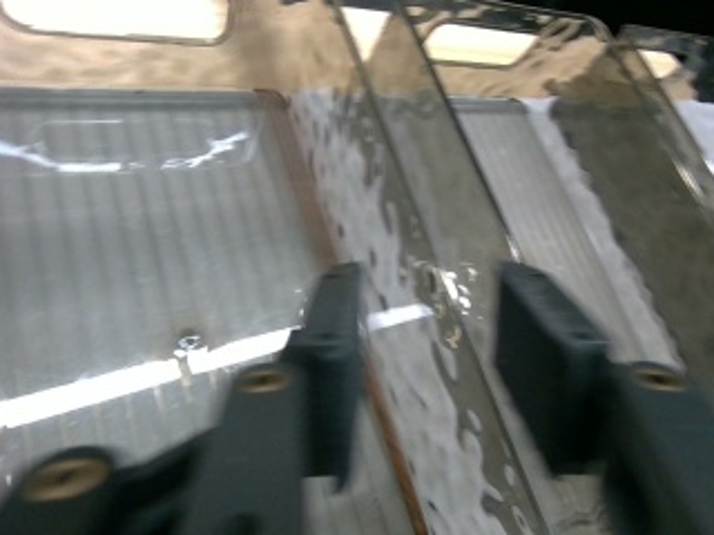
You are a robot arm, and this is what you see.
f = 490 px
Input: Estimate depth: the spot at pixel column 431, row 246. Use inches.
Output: About 6.8 inches
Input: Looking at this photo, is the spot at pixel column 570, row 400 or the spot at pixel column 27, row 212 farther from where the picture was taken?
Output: The spot at pixel column 27, row 212
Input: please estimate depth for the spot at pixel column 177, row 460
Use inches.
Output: About 2.6 inches
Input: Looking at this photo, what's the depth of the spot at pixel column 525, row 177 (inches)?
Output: About 12.7 inches
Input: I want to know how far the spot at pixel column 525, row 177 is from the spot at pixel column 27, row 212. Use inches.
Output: About 10.9 inches
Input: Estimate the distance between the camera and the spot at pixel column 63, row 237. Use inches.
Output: About 7.9 inches
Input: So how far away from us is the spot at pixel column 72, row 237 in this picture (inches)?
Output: About 8.0 inches
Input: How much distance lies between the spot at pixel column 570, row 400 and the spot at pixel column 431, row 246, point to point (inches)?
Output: About 4.1 inches
